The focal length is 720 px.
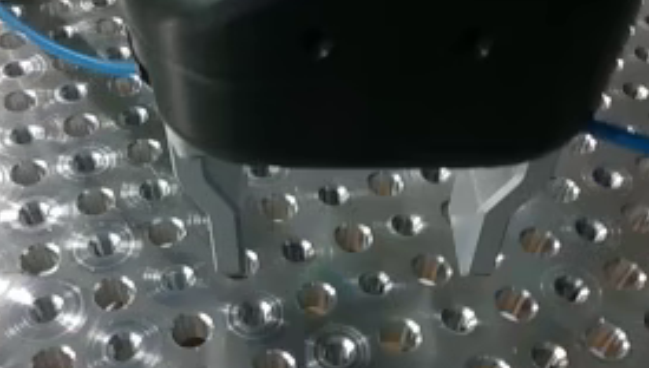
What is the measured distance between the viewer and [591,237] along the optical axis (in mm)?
180

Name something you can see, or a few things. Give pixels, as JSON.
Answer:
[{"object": "cable", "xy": [48, 43]}]

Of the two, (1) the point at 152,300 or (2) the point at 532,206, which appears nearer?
(1) the point at 152,300

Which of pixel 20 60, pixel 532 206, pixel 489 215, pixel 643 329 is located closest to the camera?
pixel 489 215

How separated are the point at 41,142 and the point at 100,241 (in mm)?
39

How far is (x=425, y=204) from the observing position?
0.180 metres

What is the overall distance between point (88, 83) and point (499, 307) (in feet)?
0.417

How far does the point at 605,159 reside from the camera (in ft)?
0.639

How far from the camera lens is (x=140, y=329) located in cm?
15.0

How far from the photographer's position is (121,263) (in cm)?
16.2

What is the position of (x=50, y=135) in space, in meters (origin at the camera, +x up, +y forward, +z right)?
(0.013, 0.188, -0.072)

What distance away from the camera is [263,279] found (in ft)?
0.528

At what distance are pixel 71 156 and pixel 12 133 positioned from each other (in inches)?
0.75

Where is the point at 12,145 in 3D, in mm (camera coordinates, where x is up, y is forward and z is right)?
(10, 185, -81)

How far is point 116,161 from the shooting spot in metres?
0.183

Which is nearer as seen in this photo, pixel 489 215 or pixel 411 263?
pixel 489 215

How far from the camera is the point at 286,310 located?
156mm
